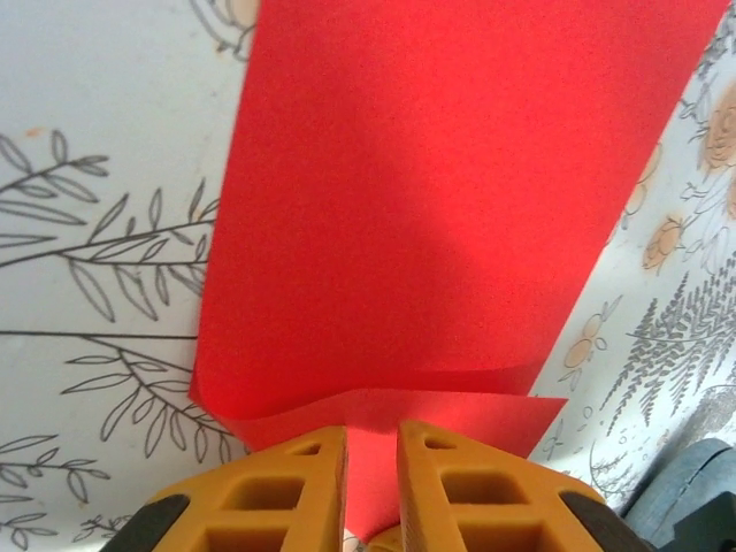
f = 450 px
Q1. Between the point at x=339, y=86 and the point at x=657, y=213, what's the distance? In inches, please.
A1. 4.5

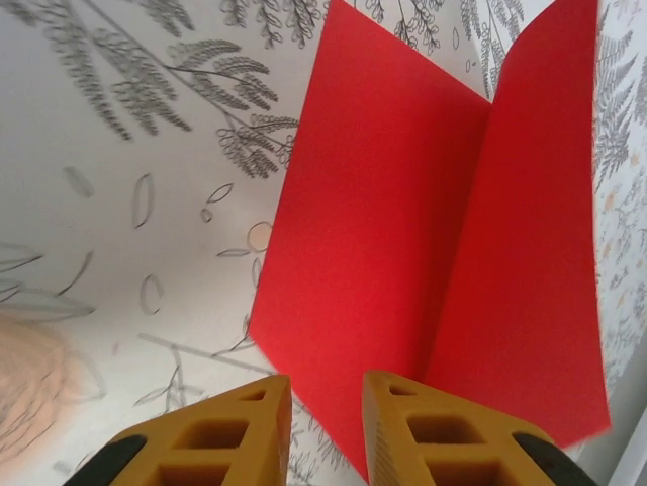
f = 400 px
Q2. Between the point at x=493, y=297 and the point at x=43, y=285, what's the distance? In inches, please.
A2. 5.0

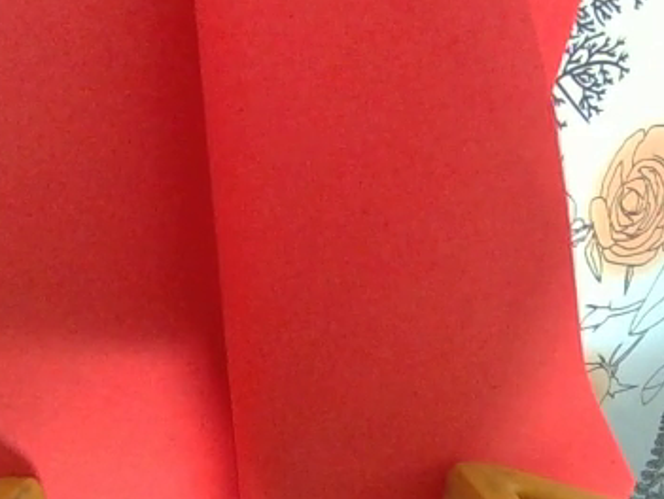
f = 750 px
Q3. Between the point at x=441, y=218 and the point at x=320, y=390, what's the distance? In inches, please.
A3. 1.0

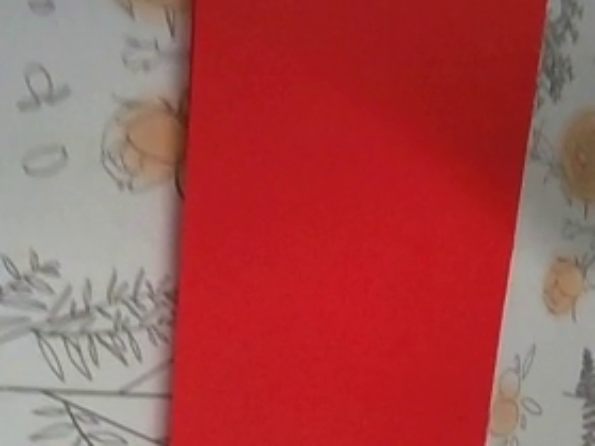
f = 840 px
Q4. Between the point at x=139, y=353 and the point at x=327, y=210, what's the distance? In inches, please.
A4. 2.2

